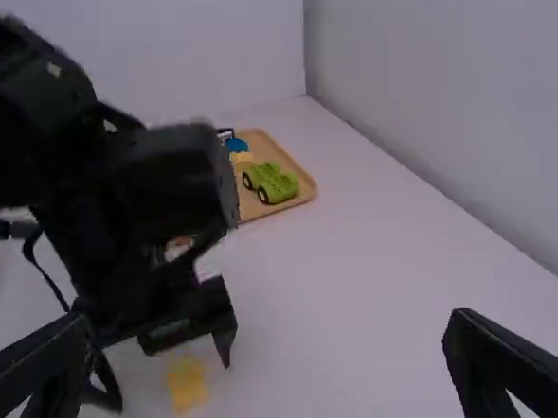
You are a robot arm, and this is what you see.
Moving straight along its axis, the tool tip reaches the level of the yellow block at pixel <187, 385> after 17.3 cm.
The side of the gripper that the yellow block at pixel <187, 385> is on is the left.
From the wrist cam's viewpoint, getting the tool on the yellow block at pixel <187, 385> means going down.
